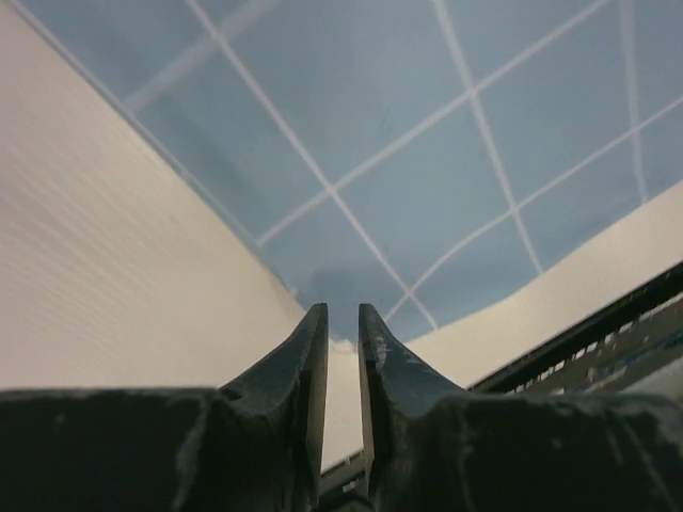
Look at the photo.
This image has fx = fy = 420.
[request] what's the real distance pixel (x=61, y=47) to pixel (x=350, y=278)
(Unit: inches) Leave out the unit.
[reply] 6.6
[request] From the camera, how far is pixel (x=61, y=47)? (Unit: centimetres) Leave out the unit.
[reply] 14.5
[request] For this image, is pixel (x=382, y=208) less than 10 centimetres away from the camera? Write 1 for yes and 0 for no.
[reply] 0
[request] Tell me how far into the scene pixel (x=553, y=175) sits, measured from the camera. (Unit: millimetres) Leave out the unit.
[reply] 241
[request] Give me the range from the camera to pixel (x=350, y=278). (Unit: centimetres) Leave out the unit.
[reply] 24.5
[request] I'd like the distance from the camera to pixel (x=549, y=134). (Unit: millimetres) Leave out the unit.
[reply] 224
